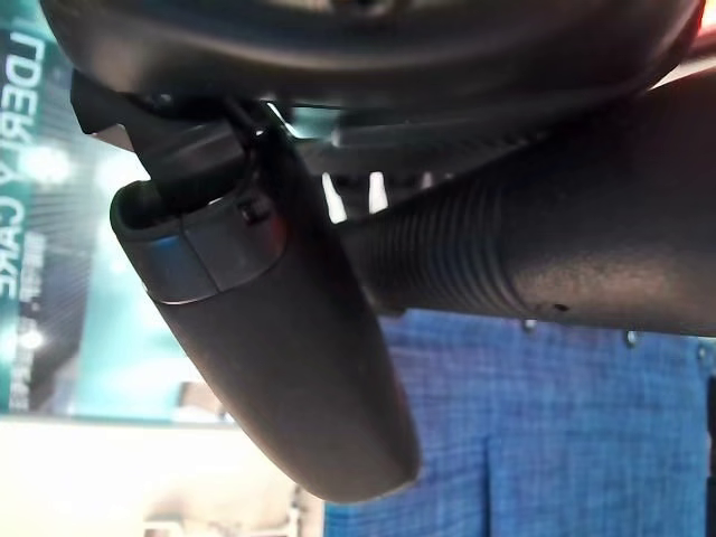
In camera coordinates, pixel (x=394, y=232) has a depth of 0.079 m.
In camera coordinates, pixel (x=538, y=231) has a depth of 0.056 m.
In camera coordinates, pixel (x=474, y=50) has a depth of 0.046 m.
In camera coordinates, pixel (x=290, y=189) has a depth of 0.061 m.
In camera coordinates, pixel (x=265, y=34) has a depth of 0.043 m.
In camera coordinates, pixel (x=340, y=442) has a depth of 0.074 m.
